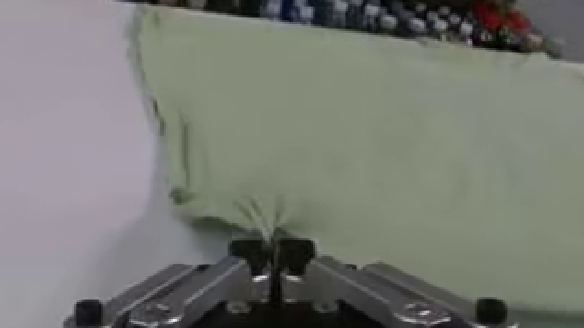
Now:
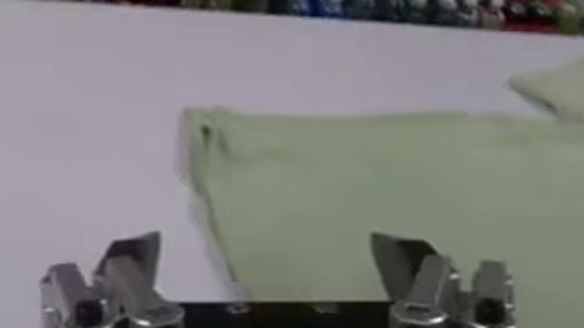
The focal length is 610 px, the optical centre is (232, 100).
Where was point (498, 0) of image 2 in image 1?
[467, 27]
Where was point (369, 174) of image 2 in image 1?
[302, 167]
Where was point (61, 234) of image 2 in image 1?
out of view
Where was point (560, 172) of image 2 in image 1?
[493, 177]
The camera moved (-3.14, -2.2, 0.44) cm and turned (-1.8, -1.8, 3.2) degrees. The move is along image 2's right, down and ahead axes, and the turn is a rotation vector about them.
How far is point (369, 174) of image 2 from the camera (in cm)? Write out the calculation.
Match in image 1: (302, 167)
Lens distortion: small
With the camera's turn undone = (302, 167) rotated by (1.8, 1.8, -3.2) degrees = (324, 143)
Disparity in x = 324 − 369 = -45 px
Pixels from centre = 324 − 232 = 92 px
Depth = (focal length × move right − pixels from centre × move ahead) / disparity = (610 × (-3.14) − 92 × 0.44) / (-45) = (-1915.4 − 40.48) / (-45) = -1955.88 / (-45) = 43.5 cm
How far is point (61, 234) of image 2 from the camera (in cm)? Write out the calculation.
Match in image 1: out of view, so can't triangulate
Estimated depth ≈ 34.3 cm
